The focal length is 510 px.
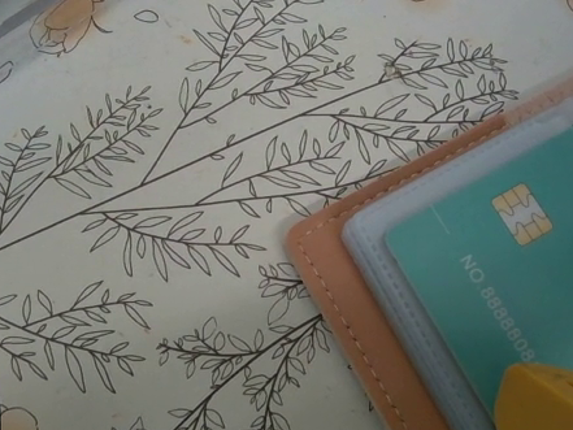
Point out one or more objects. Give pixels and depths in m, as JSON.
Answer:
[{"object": "credit card", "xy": [565, 268], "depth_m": 0.108}, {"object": "card holder", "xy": [344, 320], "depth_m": 0.110}]

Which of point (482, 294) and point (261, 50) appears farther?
point (261, 50)

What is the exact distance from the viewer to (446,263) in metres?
0.107

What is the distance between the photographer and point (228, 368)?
0.111m

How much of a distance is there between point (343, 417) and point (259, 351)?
2.2 cm

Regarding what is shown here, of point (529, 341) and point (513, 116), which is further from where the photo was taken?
point (513, 116)

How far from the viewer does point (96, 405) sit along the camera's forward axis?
108 mm

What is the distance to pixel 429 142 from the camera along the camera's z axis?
0.408 ft

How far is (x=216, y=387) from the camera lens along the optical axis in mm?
110

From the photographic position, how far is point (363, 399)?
0.365ft

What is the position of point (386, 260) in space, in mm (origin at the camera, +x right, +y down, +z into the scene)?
(20, 9, 108)

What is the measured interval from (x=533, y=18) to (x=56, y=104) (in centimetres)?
12.1

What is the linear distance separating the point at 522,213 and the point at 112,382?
0.308 feet

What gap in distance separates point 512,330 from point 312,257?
42 mm

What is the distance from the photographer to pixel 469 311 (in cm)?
10.5

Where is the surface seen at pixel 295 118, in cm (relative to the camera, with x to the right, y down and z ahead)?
(0.2, -2.3, 12.4)

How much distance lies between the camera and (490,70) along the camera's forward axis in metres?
0.129
